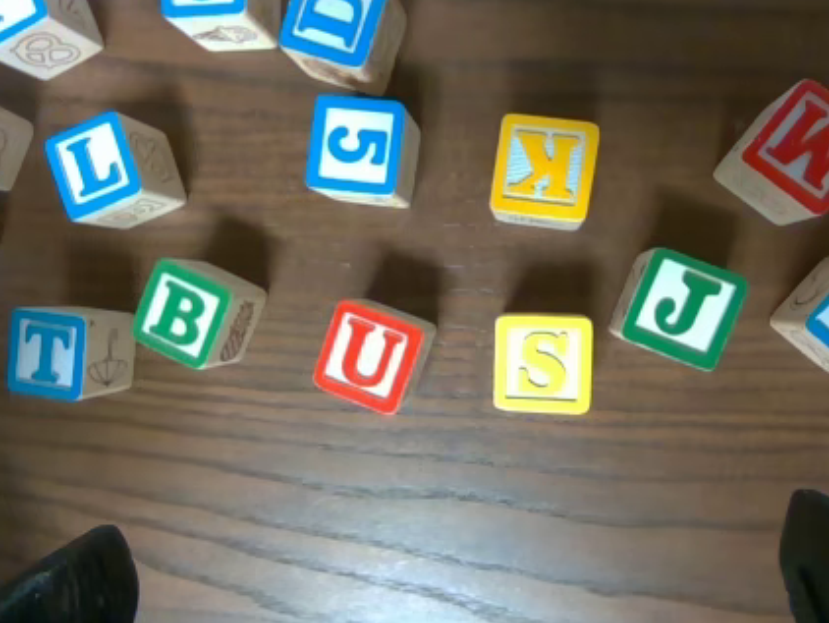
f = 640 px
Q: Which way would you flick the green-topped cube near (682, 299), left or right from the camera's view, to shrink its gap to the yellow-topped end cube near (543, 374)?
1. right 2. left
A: 2. left
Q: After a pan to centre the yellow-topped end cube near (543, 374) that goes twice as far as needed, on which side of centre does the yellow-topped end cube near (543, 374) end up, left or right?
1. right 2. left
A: 2. left
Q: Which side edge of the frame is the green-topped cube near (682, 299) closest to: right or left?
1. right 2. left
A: 1. right
